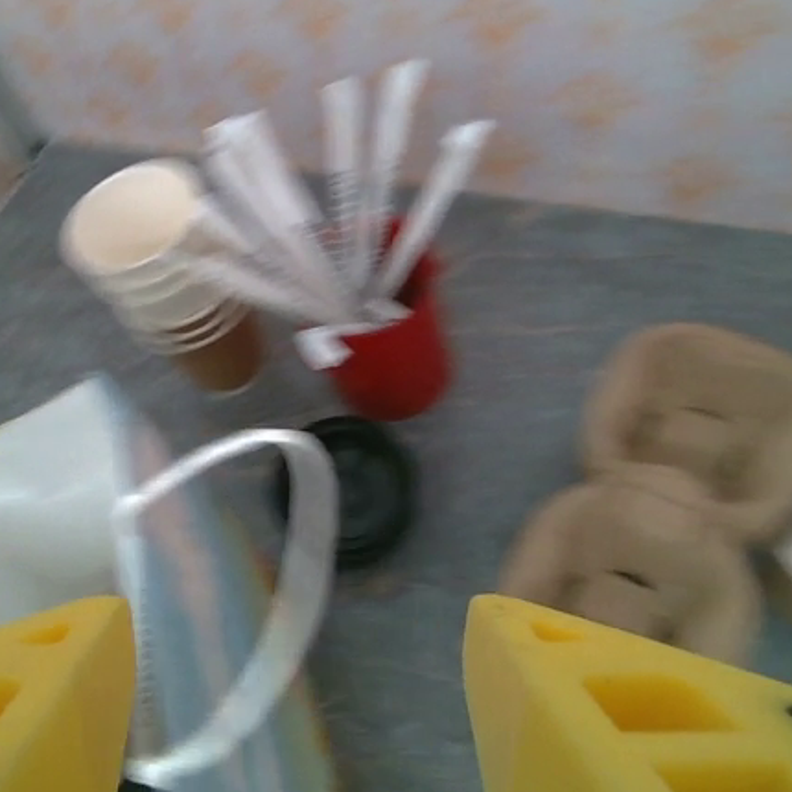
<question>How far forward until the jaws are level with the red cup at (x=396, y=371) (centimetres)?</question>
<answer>Approx. 35.1 cm</answer>
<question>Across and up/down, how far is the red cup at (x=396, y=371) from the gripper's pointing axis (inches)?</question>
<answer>2.6 in right and 5.6 in down</answer>
